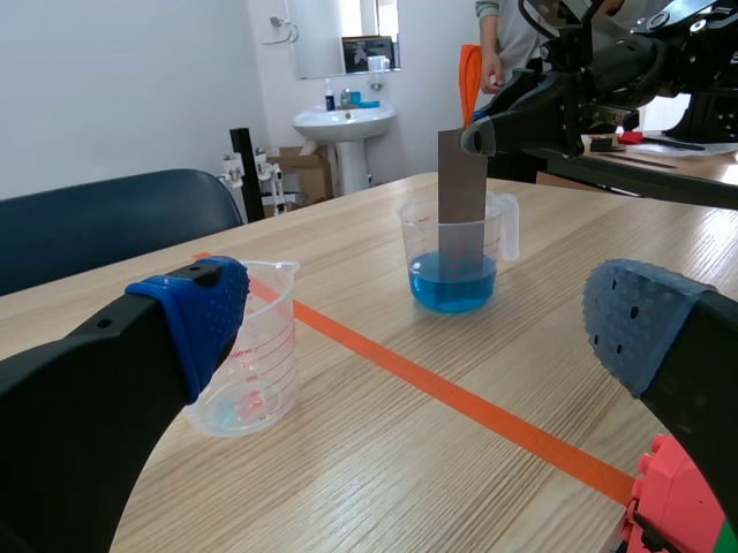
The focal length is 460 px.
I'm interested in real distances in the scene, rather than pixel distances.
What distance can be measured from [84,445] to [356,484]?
0.196 m

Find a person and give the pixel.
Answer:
[507,35]

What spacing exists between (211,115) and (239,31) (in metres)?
0.532

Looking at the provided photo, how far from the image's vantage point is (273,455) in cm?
26.4

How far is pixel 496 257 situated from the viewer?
0.390 metres

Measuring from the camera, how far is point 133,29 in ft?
6.138

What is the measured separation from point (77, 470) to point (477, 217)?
0.368 m

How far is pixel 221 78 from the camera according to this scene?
2.349m

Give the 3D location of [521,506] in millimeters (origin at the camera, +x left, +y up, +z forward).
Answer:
(-73, -110, 222)

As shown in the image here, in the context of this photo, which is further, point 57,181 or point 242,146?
point 242,146

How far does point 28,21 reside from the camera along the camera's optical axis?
5.107 ft

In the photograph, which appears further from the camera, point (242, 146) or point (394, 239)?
point (242, 146)

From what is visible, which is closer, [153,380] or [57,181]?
[153,380]

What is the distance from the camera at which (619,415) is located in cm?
27.3

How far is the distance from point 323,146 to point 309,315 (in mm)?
2546

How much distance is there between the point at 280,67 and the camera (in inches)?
103.96

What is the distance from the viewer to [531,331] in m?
0.367

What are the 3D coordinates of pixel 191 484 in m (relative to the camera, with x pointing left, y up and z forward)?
(0.100, -0.111, 0.248)
